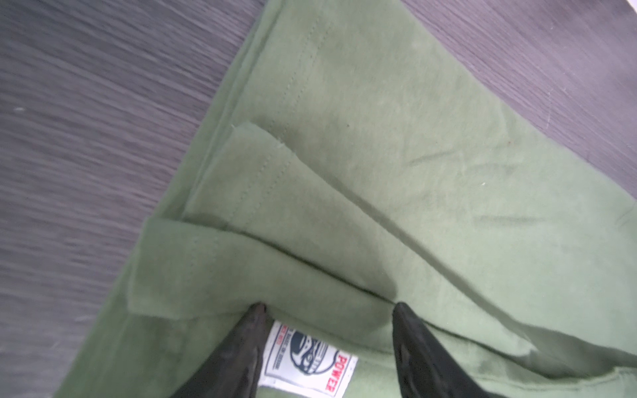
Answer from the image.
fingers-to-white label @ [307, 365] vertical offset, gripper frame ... down: 0.02 m
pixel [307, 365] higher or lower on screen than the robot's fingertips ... lower
